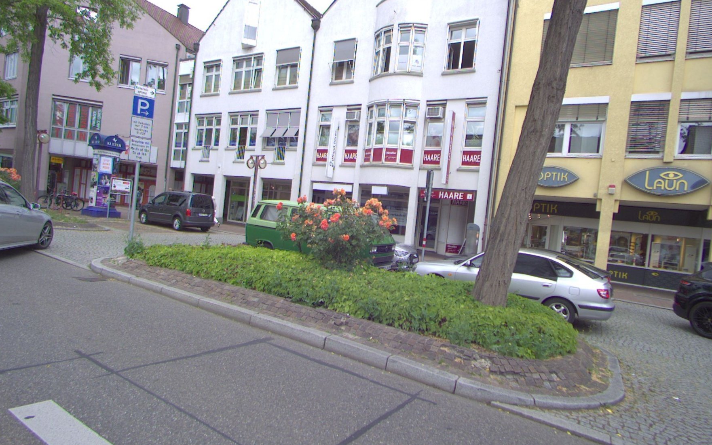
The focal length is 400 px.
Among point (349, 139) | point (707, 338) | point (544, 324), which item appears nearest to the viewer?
point (544, 324)

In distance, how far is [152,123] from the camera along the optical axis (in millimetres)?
8784

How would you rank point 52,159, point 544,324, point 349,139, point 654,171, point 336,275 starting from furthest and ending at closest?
point 52,159 → point 349,139 → point 654,171 → point 336,275 → point 544,324

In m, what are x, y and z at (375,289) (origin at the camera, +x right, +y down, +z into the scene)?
(0.29, 0.98, 5.98)

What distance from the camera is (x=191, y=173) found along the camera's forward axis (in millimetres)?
27166

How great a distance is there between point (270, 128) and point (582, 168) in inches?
647

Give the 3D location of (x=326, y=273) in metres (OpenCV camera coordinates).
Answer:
(-0.48, 0.81, 6.60)

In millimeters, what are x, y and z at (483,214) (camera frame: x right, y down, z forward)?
(5397, -340, 16807)

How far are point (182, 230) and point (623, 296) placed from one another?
1832 centimetres

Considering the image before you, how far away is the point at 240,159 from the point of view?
2689 cm

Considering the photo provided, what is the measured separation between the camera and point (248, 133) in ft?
80.8

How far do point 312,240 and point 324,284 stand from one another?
96 cm

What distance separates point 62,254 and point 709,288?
47.6ft

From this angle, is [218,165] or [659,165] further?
[218,165]

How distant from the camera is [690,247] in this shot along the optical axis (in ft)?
51.0

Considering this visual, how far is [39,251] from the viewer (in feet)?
30.2

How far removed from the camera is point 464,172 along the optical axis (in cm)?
1742

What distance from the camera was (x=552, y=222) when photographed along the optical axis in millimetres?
17982

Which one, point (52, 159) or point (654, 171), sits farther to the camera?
point (52, 159)

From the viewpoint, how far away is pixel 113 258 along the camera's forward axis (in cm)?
887

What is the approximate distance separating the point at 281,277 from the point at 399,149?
13464 mm

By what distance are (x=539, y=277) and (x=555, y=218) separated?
10.9 meters

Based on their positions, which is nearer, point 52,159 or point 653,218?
point 653,218
